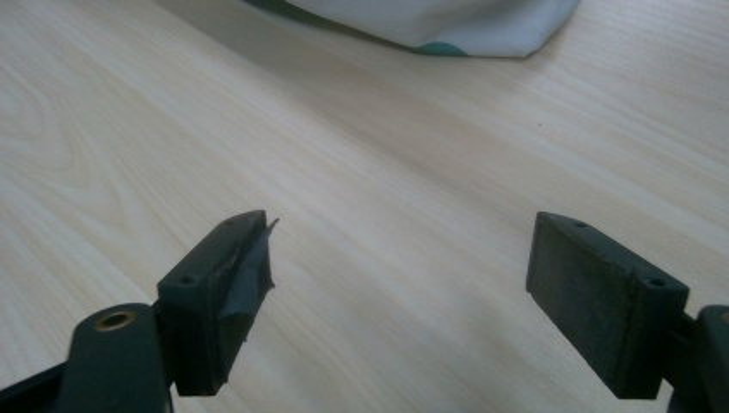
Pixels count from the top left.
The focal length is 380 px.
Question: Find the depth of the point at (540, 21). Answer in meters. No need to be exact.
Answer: 0.18 m

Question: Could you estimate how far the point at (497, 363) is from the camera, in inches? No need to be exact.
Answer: 5 in

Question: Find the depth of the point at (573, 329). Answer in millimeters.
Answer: 81 mm

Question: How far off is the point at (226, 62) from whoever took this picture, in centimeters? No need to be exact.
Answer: 20 cm

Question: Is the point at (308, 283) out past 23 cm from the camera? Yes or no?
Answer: No

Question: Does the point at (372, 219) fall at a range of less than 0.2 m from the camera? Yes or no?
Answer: Yes

